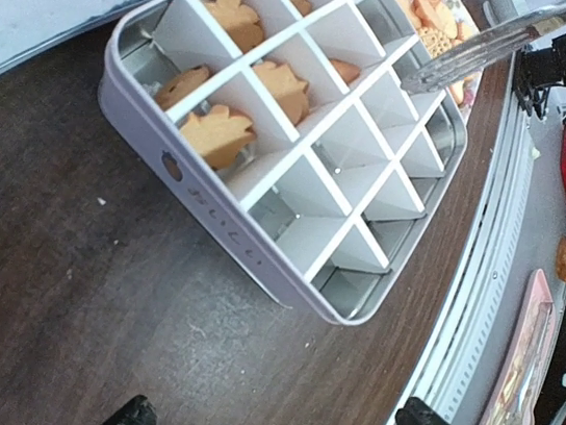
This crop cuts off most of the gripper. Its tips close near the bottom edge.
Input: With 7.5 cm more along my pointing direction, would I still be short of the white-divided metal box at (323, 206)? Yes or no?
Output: Yes
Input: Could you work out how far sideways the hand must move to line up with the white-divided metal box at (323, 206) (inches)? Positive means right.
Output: +1
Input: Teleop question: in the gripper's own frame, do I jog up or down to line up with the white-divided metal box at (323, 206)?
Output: up
